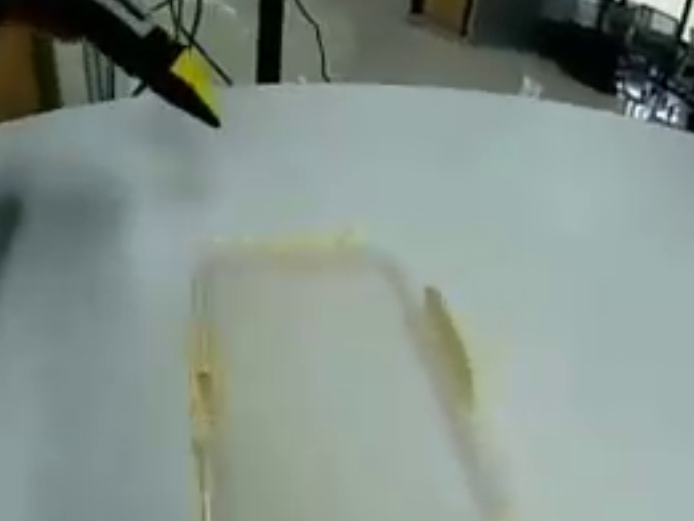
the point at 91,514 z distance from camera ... 0.164 m
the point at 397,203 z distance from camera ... 0.367 m
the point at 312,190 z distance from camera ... 0.366 m
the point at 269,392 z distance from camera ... 0.222 m
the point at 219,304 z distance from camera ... 0.262 m
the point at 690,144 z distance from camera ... 0.724 m
